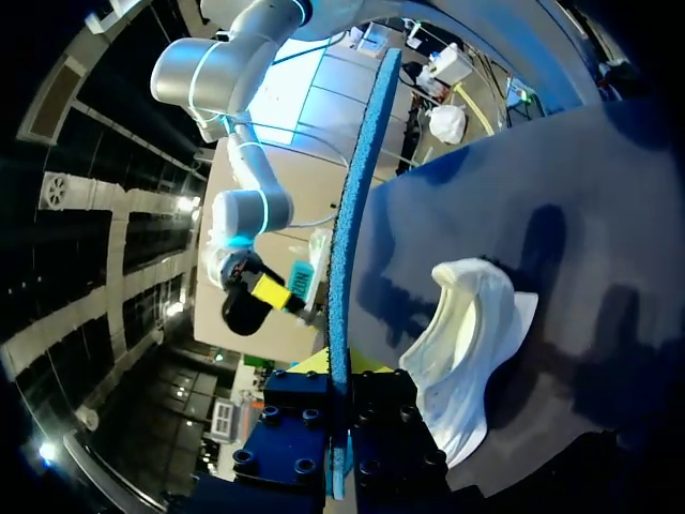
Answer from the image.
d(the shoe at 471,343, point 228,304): 0.31 metres.
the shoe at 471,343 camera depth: 0.16 metres.
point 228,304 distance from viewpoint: 0.30 metres.
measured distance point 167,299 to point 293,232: 6.14 metres.
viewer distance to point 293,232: 2.14 metres.
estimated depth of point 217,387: 5.43 metres.
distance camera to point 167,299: 5.48 metres.
